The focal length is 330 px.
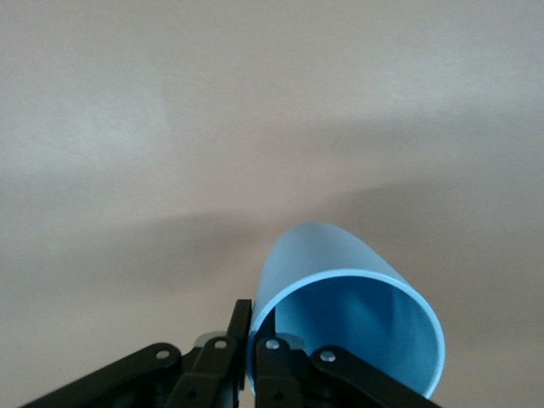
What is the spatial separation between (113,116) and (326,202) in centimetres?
22.7

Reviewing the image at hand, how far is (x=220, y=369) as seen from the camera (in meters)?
0.101

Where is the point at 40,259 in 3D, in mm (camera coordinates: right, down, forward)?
(-241, 58, 344)

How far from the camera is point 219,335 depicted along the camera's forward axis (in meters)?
0.125

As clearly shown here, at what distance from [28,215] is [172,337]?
0.196 m

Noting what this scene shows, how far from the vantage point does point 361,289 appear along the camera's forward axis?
21.6cm

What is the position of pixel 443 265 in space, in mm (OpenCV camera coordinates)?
(196, 70, 373)

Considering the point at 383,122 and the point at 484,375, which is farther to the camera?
the point at 484,375

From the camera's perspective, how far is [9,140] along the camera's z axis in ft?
1.042

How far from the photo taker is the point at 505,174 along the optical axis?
0.354 m

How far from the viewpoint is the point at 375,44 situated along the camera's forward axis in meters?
0.318

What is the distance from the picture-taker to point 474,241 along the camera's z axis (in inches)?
14.52

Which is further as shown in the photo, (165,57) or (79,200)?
(79,200)

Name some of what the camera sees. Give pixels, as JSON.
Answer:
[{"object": "cup", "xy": [342, 280]}]

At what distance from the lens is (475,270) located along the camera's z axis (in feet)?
1.237

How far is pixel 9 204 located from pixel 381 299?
358 mm

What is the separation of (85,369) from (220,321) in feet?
0.537
